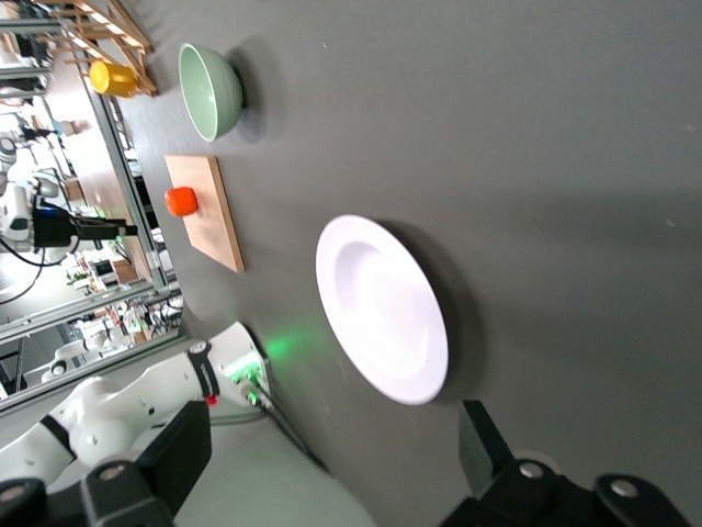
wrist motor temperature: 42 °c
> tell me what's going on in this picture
a grey tabletop holds a white plate, a green bowl and a small wooden board with a red-orange object, with a white robot arm and black gripper parts nearby.
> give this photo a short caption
robot workspace with tableware on a grey table
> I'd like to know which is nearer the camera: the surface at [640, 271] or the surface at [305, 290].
The surface at [640, 271].
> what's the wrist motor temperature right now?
the wrist motor is at 42 °c.
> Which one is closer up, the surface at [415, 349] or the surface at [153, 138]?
The surface at [415, 349].
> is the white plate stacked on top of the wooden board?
no, the plate sits by itself on the grey table.
